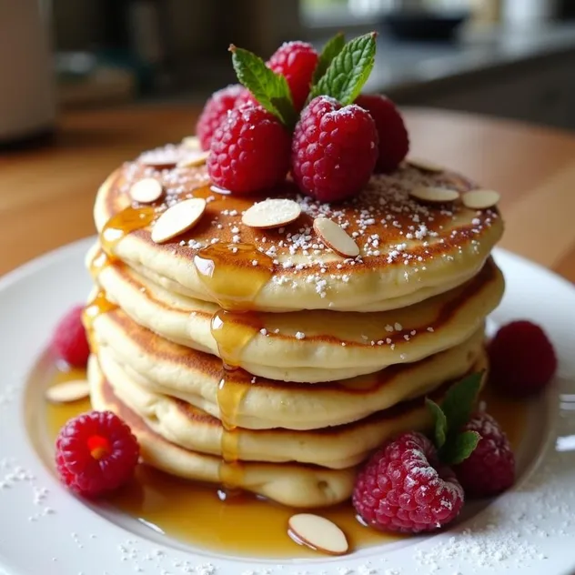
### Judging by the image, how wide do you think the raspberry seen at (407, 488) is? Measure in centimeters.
Approx. 2.4 centimeters

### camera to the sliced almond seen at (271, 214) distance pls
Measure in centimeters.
Approx. 30.0 centimeters

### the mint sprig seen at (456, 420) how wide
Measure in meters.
Approx. 0.013 meters

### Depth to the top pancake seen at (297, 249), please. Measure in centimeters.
Approx. 29.3 centimeters

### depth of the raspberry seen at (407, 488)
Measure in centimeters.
Approx. 28.0 centimeters

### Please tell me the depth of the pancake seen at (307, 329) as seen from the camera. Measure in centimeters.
Approx. 28.8 centimeters

